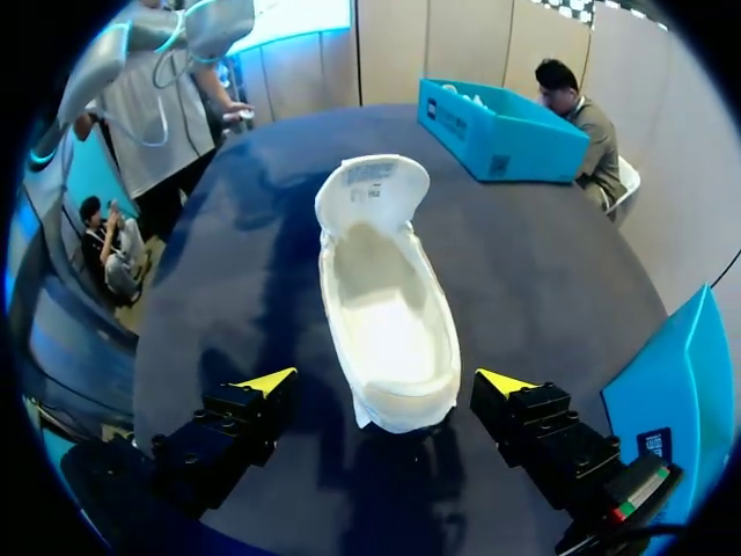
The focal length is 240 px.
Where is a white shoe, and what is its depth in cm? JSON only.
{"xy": [389, 300], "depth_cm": 24.9}
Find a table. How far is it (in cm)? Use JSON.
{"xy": [545, 268], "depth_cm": 30.0}
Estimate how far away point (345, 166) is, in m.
0.13
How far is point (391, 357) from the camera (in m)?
0.22
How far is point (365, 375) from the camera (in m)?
0.14
